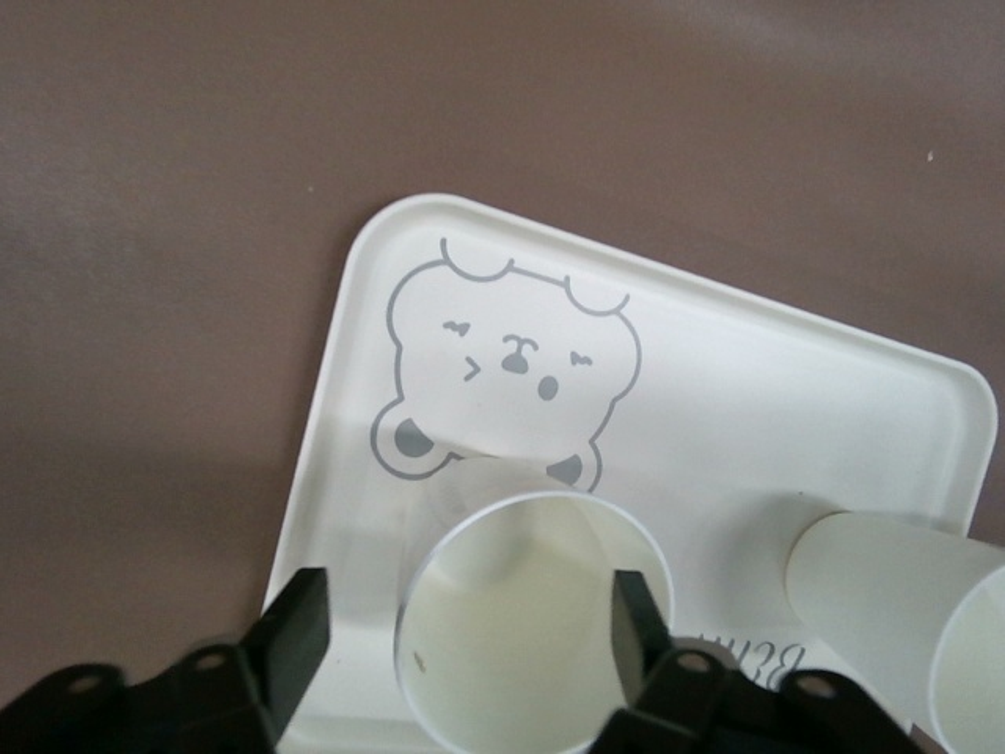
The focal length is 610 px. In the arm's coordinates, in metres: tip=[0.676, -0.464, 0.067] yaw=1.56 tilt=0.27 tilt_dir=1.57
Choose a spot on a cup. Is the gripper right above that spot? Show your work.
Cup: pixel (504, 660)
Going straight down, the gripper lands at: (431, 530)
Offset right in the picture ≈ 0.014 m
Offset up in the picture ≈ -0.025 m
Picture right, in the arm's axes = (cos(yaw), sin(yaw)) = (cos(1.56), sin(1.56)) = (0.011, 1.000)
Picture up, in the arm's axes = (-sin(yaw), cos(yaw)) = (-1.000, 0.011)
Move = offset right * picture right + offset up * picture up = 0.014 * (0.011, 1.000) + (-0.025) * (-1.000, 0.011) = (0.025, 0.014) m
Target = tip + move = (0.676, -0.464) + (0.025, 0.014) = (0.701, -0.450) m
Distance to move = sqrt(0.025^2 + 0.014^2) = 0.029 m
Lined up (within 0.02 m)? 0.029 >= 0.02, so no
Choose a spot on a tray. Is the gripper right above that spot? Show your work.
Tray: pixel (727, 415)
Going straight down, the gripper lands at: (431, 530)
Offset right in the picture ≈ 0.129 m
Offset up in the picture ≈ 0.038 m
Picture right, in the arm's axes = (cos(yaw), sin(yaw)) = (cos(1.56), sin(1.56)) = (0.011, 1.000)
Picture up, in the arm's axes = (-sin(yaw), cos(yaw)) = (-1.000, 0.011)
Move = offset right * picture right + offset up * picture up = 0.129 * (0.011, 1.000) + 0.038 * (-1.000, 0.011) = (-0.037, 0.129) m
Target = tip + move = (0.676, -0.464) + (-0.037, 0.129) = (0.639, -0.335) m
Distance to move = sqrt((-0.037)^2 + 0.129^2) = 0.134 m
Lined up (within 0.02 m)? 0.134 >= 0.02, so no
